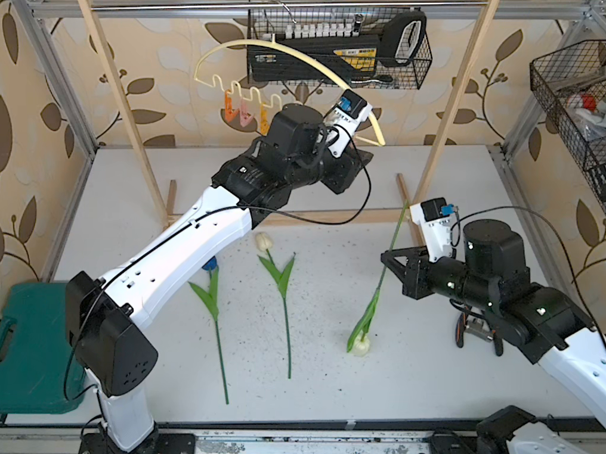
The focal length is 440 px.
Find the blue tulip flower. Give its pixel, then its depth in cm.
(212, 298), 93.3 cm
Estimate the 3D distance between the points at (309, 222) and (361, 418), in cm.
48.5
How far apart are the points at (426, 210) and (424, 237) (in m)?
0.04
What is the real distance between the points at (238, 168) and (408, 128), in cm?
79.4
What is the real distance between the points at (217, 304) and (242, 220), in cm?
47.8
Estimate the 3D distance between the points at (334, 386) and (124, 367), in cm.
49.7
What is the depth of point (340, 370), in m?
0.85
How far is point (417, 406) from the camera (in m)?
0.81
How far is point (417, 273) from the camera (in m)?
0.63
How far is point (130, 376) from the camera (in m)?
0.48
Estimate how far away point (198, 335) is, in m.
0.90
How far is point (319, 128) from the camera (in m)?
0.56
